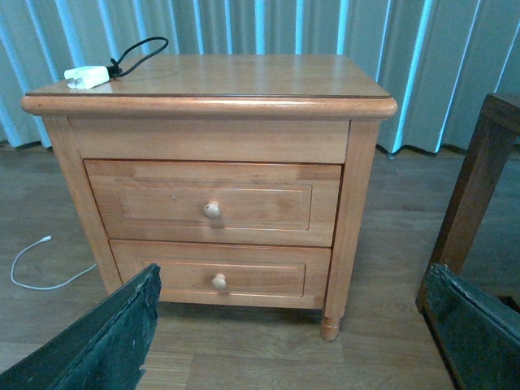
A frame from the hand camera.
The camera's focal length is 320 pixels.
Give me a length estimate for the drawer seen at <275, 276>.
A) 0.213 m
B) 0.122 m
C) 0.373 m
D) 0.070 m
C)

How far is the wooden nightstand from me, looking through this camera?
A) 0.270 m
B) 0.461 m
B)

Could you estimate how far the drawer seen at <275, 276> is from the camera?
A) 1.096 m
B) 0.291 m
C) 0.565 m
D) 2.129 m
C)

